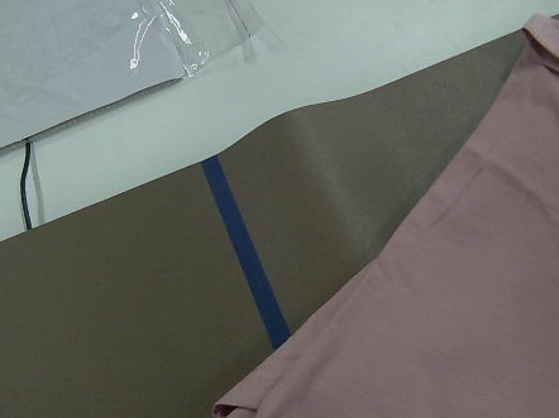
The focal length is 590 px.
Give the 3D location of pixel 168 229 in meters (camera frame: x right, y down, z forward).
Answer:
(-0.060, 0.011, 0.313)

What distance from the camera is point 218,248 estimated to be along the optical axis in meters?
0.304

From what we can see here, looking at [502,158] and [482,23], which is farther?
[482,23]

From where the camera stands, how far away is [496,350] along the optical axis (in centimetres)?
26.3

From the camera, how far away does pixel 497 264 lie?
0.281 meters

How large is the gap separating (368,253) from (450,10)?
295 millimetres

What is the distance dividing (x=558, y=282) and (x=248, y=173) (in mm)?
160

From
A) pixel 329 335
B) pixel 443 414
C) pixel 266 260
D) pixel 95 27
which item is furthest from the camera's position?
pixel 95 27

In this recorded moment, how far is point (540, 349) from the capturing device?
10.27 inches

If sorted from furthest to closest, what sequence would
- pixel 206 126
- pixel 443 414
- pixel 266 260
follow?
pixel 206 126 > pixel 266 260 > pixel 443 414

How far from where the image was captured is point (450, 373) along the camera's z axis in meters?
0.261

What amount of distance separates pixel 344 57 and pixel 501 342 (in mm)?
295

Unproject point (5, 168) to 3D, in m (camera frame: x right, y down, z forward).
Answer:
(-0.229, -0.034, 0.482)

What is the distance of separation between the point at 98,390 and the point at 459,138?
0.224m

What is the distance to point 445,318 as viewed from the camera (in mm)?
272

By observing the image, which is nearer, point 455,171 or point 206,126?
point 455,171

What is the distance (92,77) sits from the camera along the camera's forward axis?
51.4 cm

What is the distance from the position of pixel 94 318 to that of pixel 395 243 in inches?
6.16

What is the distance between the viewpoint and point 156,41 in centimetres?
52.5

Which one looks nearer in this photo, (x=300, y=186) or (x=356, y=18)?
(x=300, y=186)

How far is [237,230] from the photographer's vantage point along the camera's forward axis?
307 mm

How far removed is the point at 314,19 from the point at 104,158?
0.216 m

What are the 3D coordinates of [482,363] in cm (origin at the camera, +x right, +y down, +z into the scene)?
(8.9, 6.8, 26.1)
